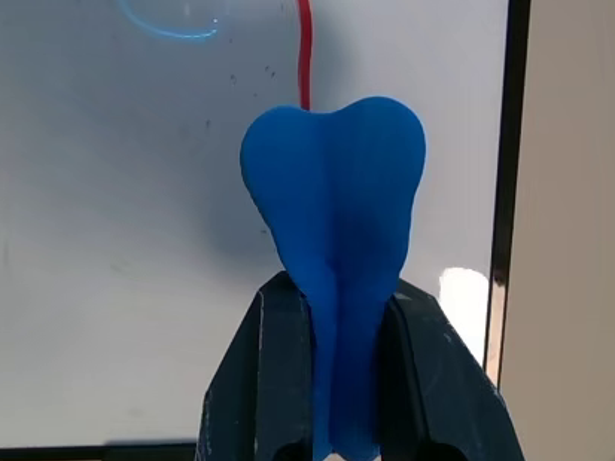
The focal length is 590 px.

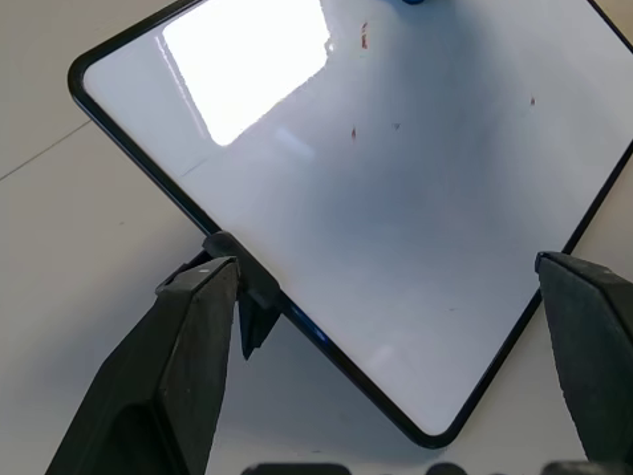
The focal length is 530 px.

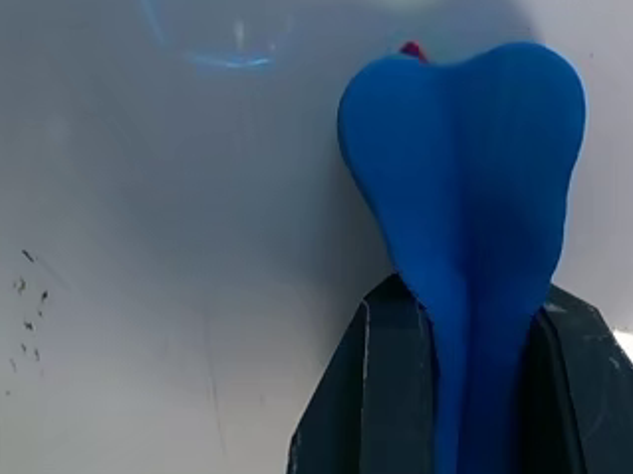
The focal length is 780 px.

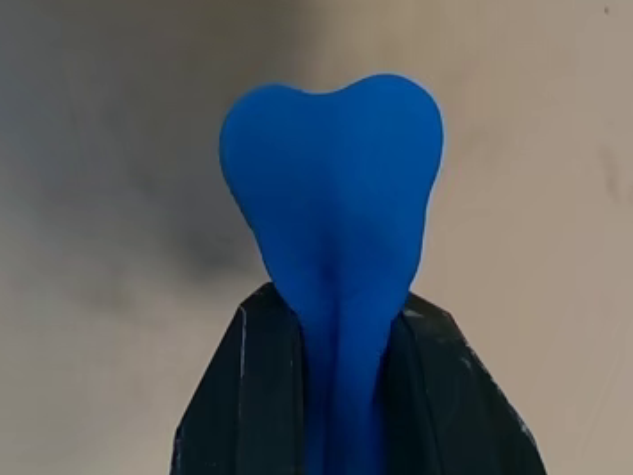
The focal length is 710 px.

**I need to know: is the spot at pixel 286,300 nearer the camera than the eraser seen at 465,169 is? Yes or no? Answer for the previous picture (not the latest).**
No

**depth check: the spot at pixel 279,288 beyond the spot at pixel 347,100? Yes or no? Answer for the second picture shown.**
No

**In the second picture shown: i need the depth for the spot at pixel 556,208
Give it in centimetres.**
15.7 cm or so.

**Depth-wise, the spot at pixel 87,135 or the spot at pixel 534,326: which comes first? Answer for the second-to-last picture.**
The spot at pixel 534,326 is closest.

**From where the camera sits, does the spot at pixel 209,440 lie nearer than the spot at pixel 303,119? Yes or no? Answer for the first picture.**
Yes

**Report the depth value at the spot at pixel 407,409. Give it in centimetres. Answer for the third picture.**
The spot at pixel 407,409 sits about 9.0 cm away.

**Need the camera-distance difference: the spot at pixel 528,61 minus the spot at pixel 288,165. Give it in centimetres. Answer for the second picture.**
Close to 4.0 cm.

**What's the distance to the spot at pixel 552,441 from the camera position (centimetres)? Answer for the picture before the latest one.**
The spot at pixel 552,441 sits about 9.2 cm away.

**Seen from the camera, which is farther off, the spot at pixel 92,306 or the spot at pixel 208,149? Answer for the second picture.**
The spot at pixel 92,306 is the more distant one.

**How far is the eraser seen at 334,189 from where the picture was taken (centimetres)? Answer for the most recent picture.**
Somewhere near 9.8 cm.

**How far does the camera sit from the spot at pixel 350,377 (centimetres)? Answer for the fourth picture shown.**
10.3 cm or so.

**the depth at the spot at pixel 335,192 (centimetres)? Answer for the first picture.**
10.4 cm from the camera.

